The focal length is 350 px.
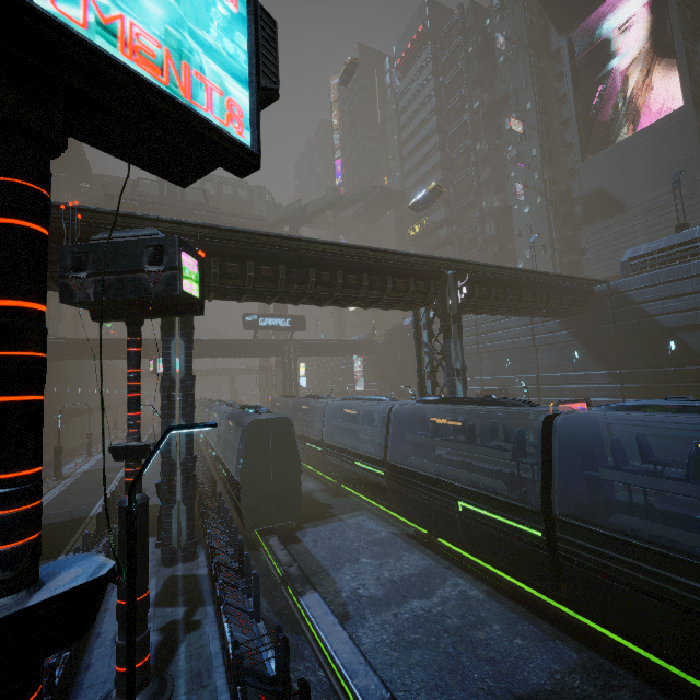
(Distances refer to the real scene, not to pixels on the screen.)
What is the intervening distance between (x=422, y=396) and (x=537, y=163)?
37.7 m

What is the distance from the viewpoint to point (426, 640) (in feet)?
31.6

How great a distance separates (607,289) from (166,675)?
96.7ft

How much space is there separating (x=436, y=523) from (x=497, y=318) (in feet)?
76.0

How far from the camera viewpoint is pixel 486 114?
164 feet

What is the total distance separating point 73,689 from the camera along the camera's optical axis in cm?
732

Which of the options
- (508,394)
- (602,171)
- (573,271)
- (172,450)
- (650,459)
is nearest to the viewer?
(650,459)

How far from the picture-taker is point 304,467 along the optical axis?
3031 cm

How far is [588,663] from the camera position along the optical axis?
8578 millimetres

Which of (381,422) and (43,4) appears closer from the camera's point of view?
(43,4)

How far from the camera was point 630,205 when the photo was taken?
32.3 meters

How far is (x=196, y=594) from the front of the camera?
10523 millimetres

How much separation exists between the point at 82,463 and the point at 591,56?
73.7 m

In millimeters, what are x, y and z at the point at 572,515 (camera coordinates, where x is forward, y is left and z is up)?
(9797, -6230, -4638)

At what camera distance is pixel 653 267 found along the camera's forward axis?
22.2m

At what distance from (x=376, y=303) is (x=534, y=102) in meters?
42.5

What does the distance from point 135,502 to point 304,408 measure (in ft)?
84.7

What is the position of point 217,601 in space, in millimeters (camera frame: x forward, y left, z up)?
(9367, 3557, -6718)

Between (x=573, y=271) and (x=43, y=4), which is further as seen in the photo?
(x=573, y=271)

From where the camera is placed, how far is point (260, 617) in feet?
30.5

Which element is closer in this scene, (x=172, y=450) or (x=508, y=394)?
(x=172, y=450)

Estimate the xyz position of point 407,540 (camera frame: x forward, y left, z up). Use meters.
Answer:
(15.68, -2.57, -8.55)

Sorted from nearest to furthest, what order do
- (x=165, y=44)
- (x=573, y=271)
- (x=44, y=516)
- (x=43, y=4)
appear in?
(x=43, y=4) < (x=165, y=44) < (x=44, y=516) < (x=573, y=271)
